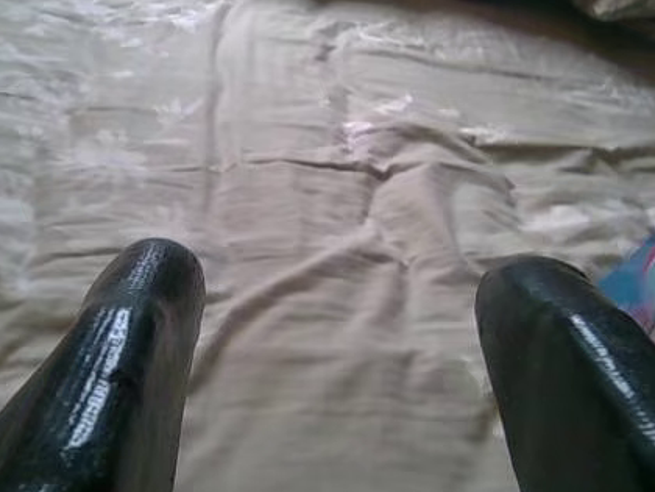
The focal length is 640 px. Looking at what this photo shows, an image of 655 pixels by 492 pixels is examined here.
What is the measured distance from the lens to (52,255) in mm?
433

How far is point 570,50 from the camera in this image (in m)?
0.918

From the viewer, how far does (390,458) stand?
0.360m

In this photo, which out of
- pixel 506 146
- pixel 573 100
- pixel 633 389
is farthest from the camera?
pixel 573 100

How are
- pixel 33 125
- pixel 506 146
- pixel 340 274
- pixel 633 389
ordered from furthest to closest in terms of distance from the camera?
1. pixel 506 146
2. pixel 33 125
3. pixel 340 274
4. pixel 633 389

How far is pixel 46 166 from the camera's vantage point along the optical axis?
51.2cm

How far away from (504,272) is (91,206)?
1.445 feet

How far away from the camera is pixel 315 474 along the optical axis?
13.50 inches

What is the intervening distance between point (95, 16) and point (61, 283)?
472 mm

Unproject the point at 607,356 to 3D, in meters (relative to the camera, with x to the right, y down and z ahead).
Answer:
(0.031, 0.012, 0.070)

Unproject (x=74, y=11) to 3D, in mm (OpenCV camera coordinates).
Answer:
(-313, -288, 751)

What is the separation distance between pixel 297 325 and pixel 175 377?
1.130 ft

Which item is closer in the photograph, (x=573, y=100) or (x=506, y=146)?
(x=506, y=146)

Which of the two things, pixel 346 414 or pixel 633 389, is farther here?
pixel 346 414

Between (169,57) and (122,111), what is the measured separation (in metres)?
0.134

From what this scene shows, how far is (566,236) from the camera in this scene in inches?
22.74

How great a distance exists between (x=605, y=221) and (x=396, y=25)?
426 millimetres

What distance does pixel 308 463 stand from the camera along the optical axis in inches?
13.66

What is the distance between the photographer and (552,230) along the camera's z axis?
0.581 m

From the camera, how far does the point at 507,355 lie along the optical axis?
0.093 m

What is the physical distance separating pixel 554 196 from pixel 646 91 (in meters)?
0.343

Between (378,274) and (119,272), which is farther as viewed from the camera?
(378,274)

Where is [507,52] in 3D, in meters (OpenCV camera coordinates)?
(0.247, -0.267, 0.877)
